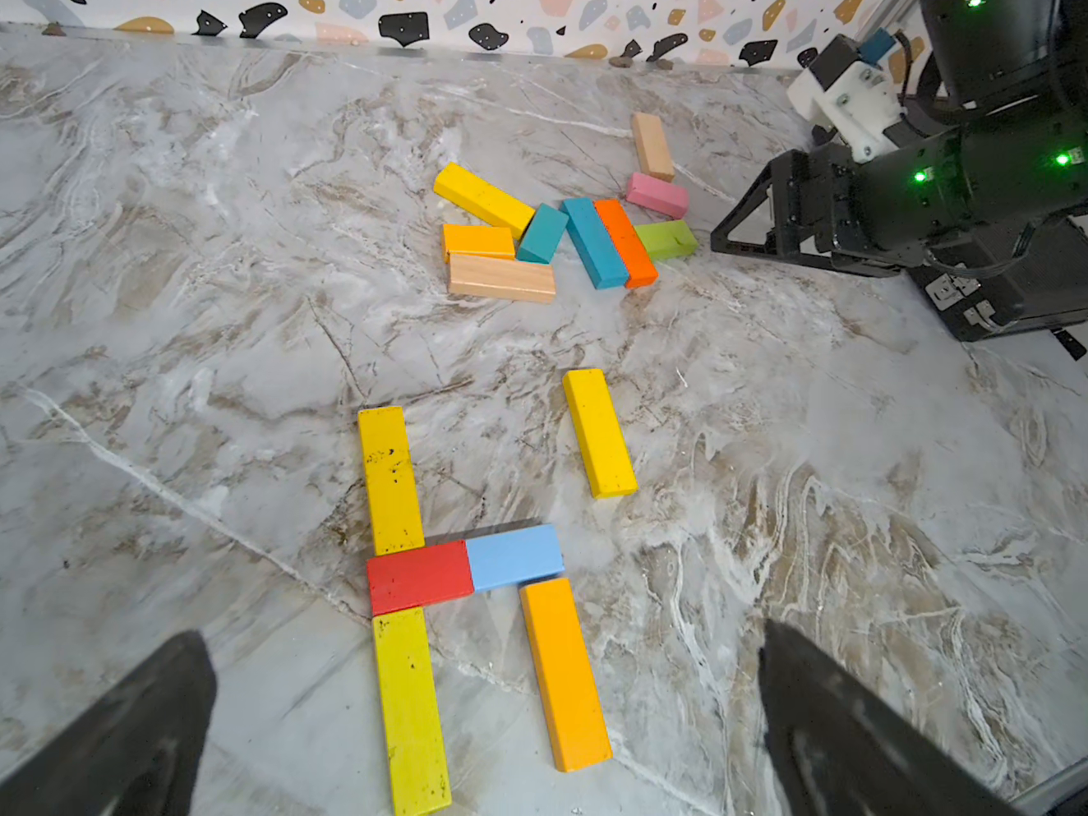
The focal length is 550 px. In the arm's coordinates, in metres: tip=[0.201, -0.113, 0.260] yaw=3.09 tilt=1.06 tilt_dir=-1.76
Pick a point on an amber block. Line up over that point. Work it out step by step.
Amber block: pixel (565, 670)
Where the gripper would land: (372, 706)
Offset right in the image ≈ 0.107 m
Offset up in the image ≈ 0.016 m
Image right, in the arm's axes = (cos(yaw), sin(yaw)) = (cos(3.09), sin(3.09)) = (-0.999, 0.052)
Image up, in the arm's axes = (-sin(yaw), cos(yaw)) = (-0.052, -0.999)
Move = offset right × image right + offset up × image up = 0.107 × (-0.999, 0.052) + 0.016 × (-0.052, -0.999) = (-0.108, -0.010) m
New position = tip + move = (0.201, -0.113) + (-0.108, -0.010) = (0.093, -0.123) m
Length of the move = √((-0.108)² + (-0.010)²) = 0.108 m
Lined up before moving (within 0.02 m)? 0.108 ≥ 0.02, so no
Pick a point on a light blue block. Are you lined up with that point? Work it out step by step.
Light blue block: pixel (513, 556)
Where the gripper would land: (372, 706)
Offset right in the image ≈ 0.077 m
Offset up in the image ≈ 0.073 m
Image right, in the arm's axes = (cos(yaw), sin(yaw)) = (cos(3.09), sin(3.09)) = (-0.999, 0.052)
Image up, in the arm's axes = (-sin(yaw), cos(yaw)) = (-0.052, -0.999)
Move = offset right × image right + offset up × image up = 0.077 × (-0.999, 0.052) + 0.073 × (-0.052, -0.999) = (-0.081, -0.069) m
New position = tip + move = (0.201, -0.113) + (-0.081, -0.069) = (0.120, -0.182) m
Length of the move = √((-0.081)² + (-0.069)²) = 0.106 m
Lined up (within 0.02 m)? 0.106 ≥ 0.02, so no
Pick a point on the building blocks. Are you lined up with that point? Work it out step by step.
Building blocks: pixel (409, 708)
Where the gripper would land: (372, 706)
Offset right in the image ≈ 0.018 m
Offset up in the image ≈ -0.001 m
Image right, in the arm's axes = (cos(yaw), sin(yaw)) = (cos(3.09), sin(3.09)) = (-0.999, 0.052)
Image up, in the arm's axes = (-sin(yaw), cos(yaw)) = (-0.052, -0.999)
Move = offset right × image right + offset up × image up = 0.018 × (-0.999, 0.052) + (-0.001) × (-0.052, -0.999) = (-0.018, 0.002) m
New position = tip + move = (0.201, -0.113) + (-0.018, 0.002) = (0.183, -0.111) m
Length of the move = √((-0.018)² + 0.002²) = 0.018 m
Lined up (within 0.02 m)? 0.018 < 0.02, so yes
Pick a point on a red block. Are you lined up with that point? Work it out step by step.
Red block: pixel (420, 578)
Where the gripper would land: (372, 706)
Offset right in the image ≈ 0.021 m
Offset up in the image ≈ 0.060 m
Image right, in the arm's axes = (cos(yaw), sin(yaw)) = (cos(3.09), sin(3.09)) = (-0.999, 0.052)
Image up, in the arm's axes = (-sin(yaw), cos(yaw)) = (-0.052, -0.999)
Move = offset right × image right + offset up × image up = 0.021 × (-0.999, 0.052) + 0.060 × (-0.052, -0.999) = (-0.024, -0.059) m
New position = tip + move = (0.201, -0.113) + (-0.024, -0.059) = (0.177, -0.172) m
Length of the move = √((-0.024)² + (-0.059)²) = 0.064 m
Lined up (within 0.02 m)? 0.064 ≥ 0.02, so no
